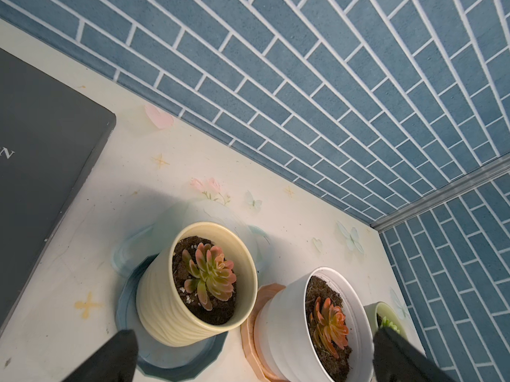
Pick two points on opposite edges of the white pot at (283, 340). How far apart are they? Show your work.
True size ≈ 13.8 cm
Edges: (270, 369), (365, 314)
Size in the image = √((365 - 270)² + (369 - 314)²) = 110 px
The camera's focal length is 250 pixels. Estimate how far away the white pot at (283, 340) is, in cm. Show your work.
Distance from the camera = focal length · true size / size in the image = 250 · 13.8 / 110 = 31.4 cm
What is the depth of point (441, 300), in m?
0.73
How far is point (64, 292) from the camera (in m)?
0.25
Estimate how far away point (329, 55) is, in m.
0.44
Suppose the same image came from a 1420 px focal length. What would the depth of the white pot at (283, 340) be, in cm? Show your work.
Distance from the camera = focal length · true size / size in the image = 1420 · 13.8 / 110 = 178.1 cm
